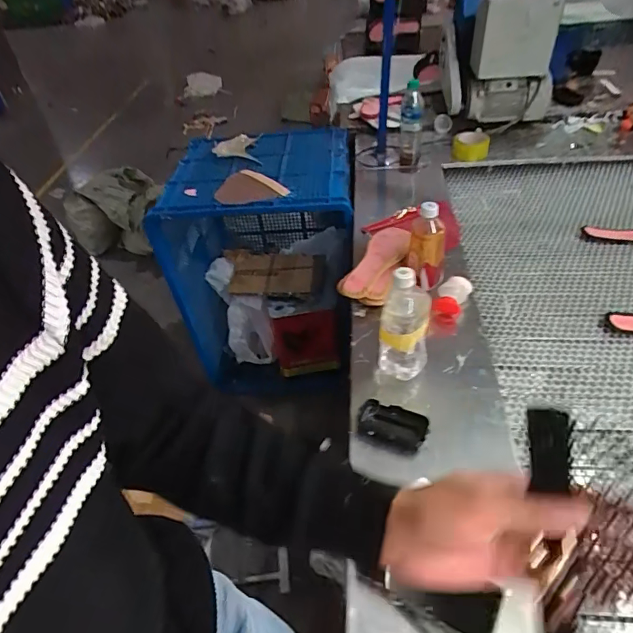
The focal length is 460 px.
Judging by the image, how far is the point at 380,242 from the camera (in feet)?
3.348

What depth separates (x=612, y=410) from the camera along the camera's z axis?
0.763 m

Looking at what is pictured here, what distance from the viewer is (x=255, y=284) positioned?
1.583 meters

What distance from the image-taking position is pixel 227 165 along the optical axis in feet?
4.488

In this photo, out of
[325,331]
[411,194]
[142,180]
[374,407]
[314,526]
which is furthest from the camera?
[142,180]

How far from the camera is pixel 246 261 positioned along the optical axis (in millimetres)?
1702

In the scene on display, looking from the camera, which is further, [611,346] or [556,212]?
[556,212]

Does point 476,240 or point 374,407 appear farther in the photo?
point 476,240

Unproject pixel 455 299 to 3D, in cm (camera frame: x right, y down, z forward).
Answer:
(25.9, -3.1, 86.0)

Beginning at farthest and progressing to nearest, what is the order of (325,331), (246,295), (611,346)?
(246,295) → (325,331) → (611,346)

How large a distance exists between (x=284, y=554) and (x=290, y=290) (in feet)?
2.680

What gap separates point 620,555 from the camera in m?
0.282

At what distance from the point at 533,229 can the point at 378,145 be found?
0.519 m

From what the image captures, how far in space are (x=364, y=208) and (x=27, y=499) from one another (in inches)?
40.86

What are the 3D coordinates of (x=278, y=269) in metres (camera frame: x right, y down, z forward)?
(-0.135, -0.167, 1.624)

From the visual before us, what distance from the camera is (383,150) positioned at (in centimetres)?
139.6

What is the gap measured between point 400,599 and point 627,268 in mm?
855

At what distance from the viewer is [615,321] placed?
895 mm

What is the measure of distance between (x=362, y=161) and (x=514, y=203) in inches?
17.92

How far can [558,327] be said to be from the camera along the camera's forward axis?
900mm

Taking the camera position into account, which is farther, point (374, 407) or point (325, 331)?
point (325, 331)

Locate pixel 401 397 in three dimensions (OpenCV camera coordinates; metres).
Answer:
(0.152, 0.145, 0.821)

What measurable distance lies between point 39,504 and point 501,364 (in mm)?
781
